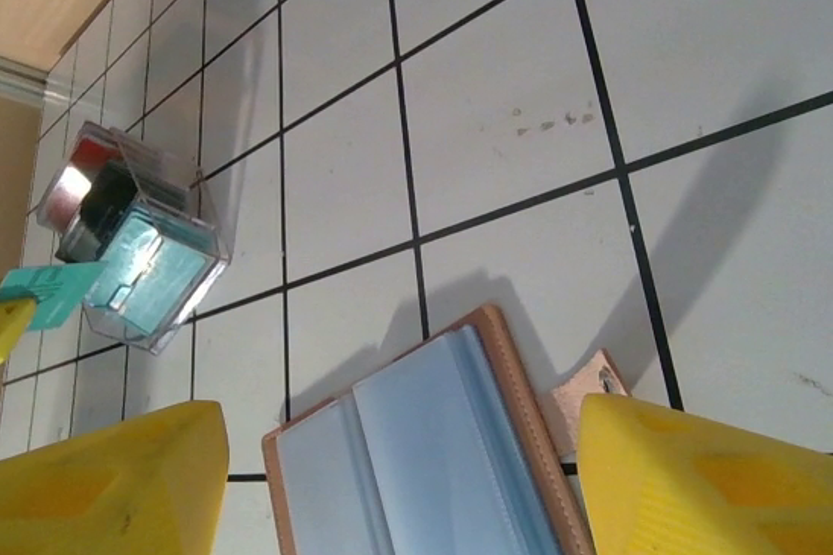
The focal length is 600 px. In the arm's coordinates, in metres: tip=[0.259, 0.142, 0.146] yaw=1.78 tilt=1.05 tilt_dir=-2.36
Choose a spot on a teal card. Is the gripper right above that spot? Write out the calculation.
Teal card: at (57, 286)
Where the gripper would land: (700, 426)
Gap right in the image ≈ -0.308 m
Gap up in the image ≈ 0.082 m
Image right, in the arm's axes = (cos(yaw), sin(yaw)) = (cos(1.78), sin(1.78)) = (-0.208, 0.978)
Image up, in the arm's axes = (-sin(yaw), cos(yaw)) = (-0.978, -0.208)
Move = gap right × image right + gap up × image up = -0.308 × (-0.208, 0.978) + 0.082 × (-0.978, -0.208) = (-0.016, -0.318) m
New position = tip + move = (0.259, 0.142) + (-0.016, -0.318) = (0.243, -0.176) m
Length of the move = √((-0.016)² + (-0.318)²) = 0.318 m
Lined up (within 0.02 m)? 0.318 ≥ 0.02, so no
